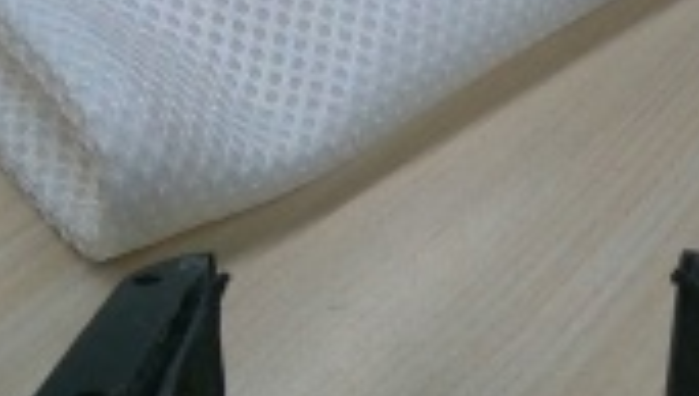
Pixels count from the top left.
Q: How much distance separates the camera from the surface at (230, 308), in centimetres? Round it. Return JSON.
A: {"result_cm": 15}
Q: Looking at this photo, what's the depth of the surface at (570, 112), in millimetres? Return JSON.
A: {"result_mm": 188}
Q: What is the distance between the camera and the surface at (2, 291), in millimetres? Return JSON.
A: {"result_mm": 152}
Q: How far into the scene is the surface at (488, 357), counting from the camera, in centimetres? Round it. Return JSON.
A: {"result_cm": 15}
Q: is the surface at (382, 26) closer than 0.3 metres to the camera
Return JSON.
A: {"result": true}
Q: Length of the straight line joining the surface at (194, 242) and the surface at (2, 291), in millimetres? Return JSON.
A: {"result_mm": 34}
